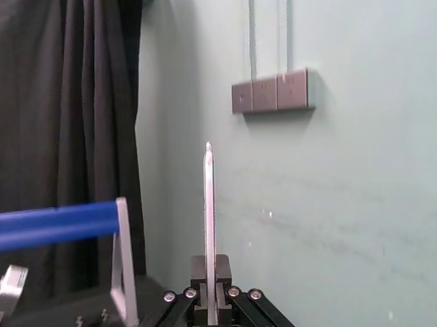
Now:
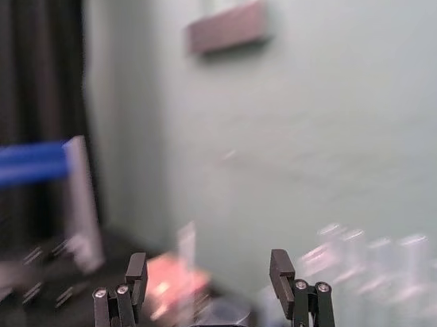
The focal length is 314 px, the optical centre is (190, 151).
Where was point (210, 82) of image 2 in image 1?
[253, 142]
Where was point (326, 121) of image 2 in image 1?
[373, 195]
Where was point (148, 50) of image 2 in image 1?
[193, 104]
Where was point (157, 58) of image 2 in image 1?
[201, 113]
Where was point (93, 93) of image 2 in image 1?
[138, 137]
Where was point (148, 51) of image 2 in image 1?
[193, 106]
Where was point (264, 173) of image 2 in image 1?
[307, 239]
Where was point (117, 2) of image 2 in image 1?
[166, 58]
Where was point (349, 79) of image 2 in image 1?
[398, 157]
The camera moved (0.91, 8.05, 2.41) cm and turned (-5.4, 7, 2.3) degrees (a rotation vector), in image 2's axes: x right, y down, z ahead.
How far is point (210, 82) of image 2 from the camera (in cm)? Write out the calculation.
Same point in image 1: (253, 142)
Lens distortion: small
With the camera's turn undone = (253, 142) rotated by (5.4, -7, -2.3) degrees = (213, 111)
Shift in y = 111 - 82 = 29 px
Pixels from centre = 111 - 151 = -40 px
Depth = (focal length · move down - pixels from centre · move ahead) / shift = (314 · 8.05 - (-40) · 2.41) / 29 = (2527.7 - (-96.4)) / 29 = 2624.1 / 29 = 90.5 cm
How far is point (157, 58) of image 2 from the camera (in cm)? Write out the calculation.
Same point in image 1: (201, 113)
Lens distortion: small
With the camera's turn undone = (201, 113) rotated by (5.4, -7, -2.3) degrees = (160, 83)
Shift in y = 83 - 58 = 25 px
Pixels from centre = 83 - 151 = -68 px
Depth = (focal length · move down - pixels from centre · move ahead) / shift = (314 · 8.05 - (-68) · 2.41) / 25 = (2527.7 - (-163.88)) / 25 = 2691.58 / 25 = 107.7 cm
